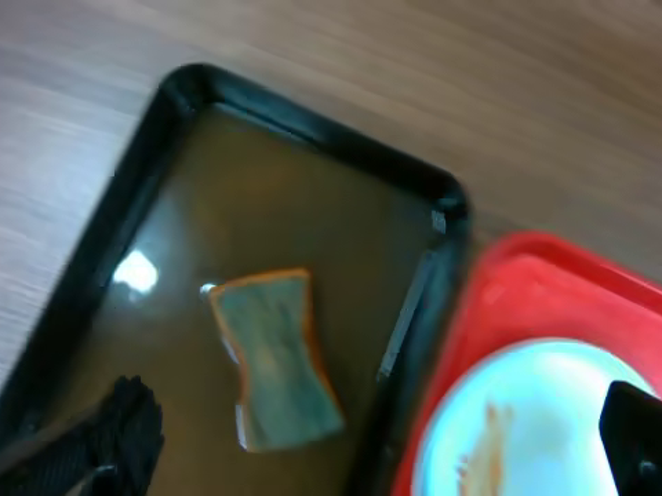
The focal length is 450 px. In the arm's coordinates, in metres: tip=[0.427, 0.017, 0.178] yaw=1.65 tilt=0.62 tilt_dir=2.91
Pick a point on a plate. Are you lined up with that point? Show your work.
Plate: pixel (512, 442)
Spot straight below the gripper: (316, 343)
Offset right in the picture: about 0.131 m
Offset up in the picture: about -0.067 m
Picture right, in the arm's axes = (cos(yaw), sin(yaw)) = (cos(1.65), sin(1.65)) = (-0.079, 0.997)
Picture up, in the arm's axes = (-sin(yaw), cos(yaw)) = (-0.997, -0.079)
Move = offset right * picture right + offset up * picture up = 0.131 * (-0.079, 0.997) + (-0.067) * (-0.997, -0.079) = (0.056, 0.136) m
Goal = tip + move = (0.427, 0.017) + (0.056, 0.136) = (0.483, 0.153) m
Length of the move = sqrt(0.056^2 + 0.136^2) = 0.147 m
Lined up (within 0.02 m)? 0.147 >= 0.02, so no
